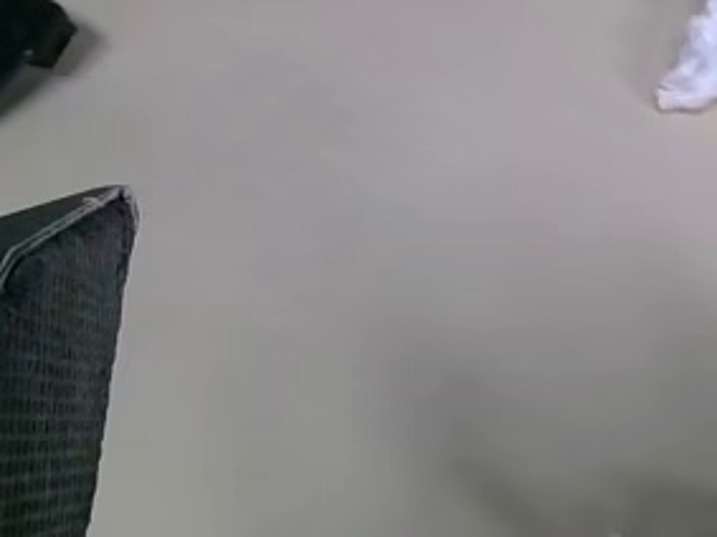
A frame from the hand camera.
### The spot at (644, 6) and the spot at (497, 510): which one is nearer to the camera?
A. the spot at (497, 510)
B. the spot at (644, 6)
A

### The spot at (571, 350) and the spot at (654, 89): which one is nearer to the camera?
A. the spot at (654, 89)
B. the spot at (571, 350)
B

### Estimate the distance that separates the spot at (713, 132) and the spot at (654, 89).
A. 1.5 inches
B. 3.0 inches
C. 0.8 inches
C

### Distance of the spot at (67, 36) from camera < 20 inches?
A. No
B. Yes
B

